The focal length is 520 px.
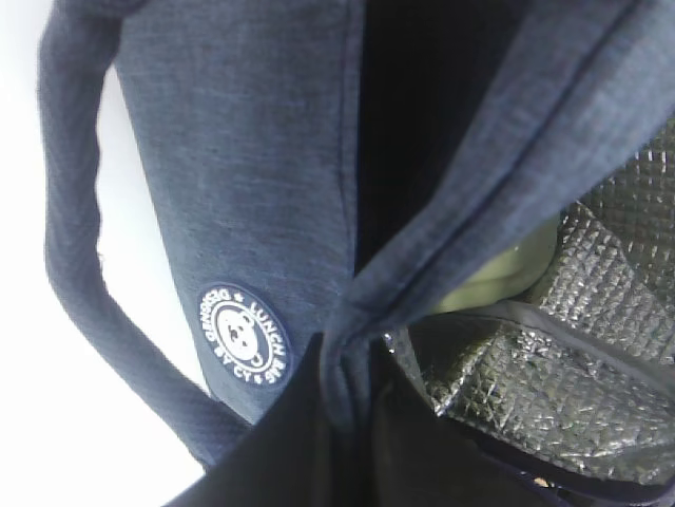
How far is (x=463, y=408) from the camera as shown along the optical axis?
0.699 feet

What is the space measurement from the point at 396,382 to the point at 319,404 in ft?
0.050

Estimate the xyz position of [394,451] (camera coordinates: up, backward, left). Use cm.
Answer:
(-3.0, -7.4, -0.8)

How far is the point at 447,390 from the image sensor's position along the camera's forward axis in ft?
0.709

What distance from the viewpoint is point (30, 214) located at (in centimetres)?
19.0

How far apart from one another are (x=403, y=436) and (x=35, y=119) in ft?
0.565

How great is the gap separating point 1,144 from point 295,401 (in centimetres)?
14.9

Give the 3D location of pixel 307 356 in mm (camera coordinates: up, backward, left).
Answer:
(-24, -104, 6)

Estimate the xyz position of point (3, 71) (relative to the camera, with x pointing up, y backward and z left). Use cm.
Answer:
(5.4, -17.3, 11.0)

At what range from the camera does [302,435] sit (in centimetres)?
7.7

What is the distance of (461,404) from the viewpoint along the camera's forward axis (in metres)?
0.214

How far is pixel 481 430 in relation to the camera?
0.685 feet

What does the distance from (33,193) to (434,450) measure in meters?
0.175

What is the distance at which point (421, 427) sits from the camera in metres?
0.080

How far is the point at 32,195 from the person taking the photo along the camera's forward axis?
0.189m

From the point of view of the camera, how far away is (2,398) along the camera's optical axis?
0.194m
